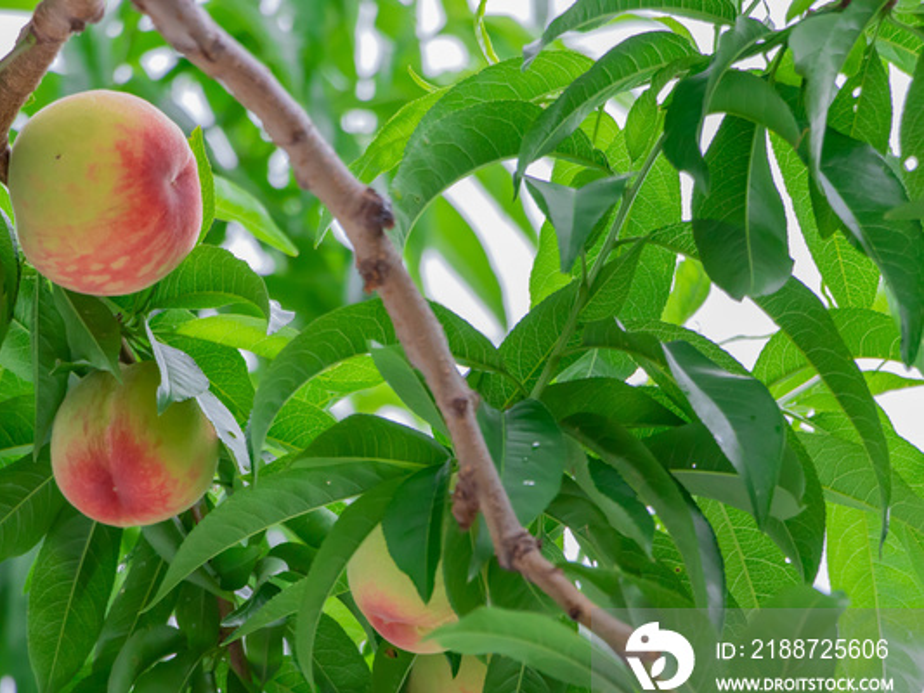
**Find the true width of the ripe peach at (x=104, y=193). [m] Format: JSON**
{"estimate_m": 0.068}

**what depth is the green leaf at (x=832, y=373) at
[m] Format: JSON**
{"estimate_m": 0.613}

